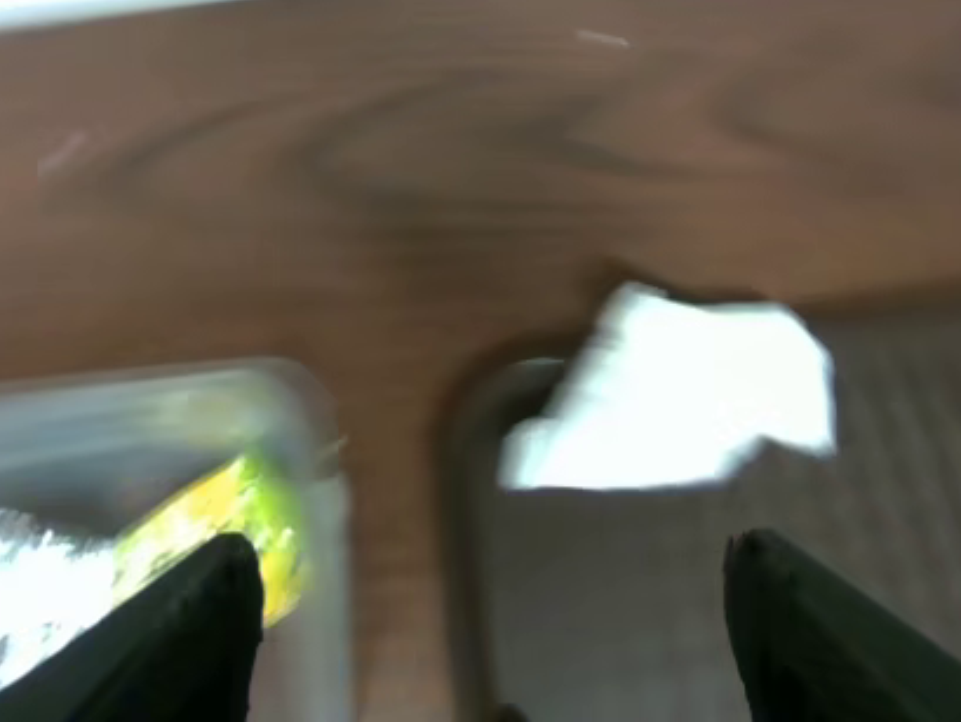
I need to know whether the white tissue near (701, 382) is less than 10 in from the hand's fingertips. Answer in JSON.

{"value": true}

